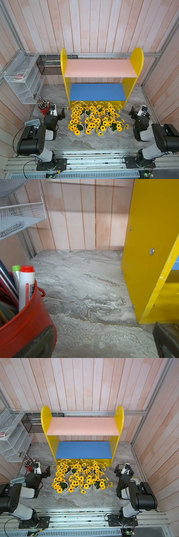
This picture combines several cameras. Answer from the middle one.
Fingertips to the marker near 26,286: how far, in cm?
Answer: 10.0 cm
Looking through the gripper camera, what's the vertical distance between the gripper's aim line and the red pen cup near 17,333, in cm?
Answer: 1.1 cm down
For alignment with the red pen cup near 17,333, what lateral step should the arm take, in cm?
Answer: 8.8 cm left
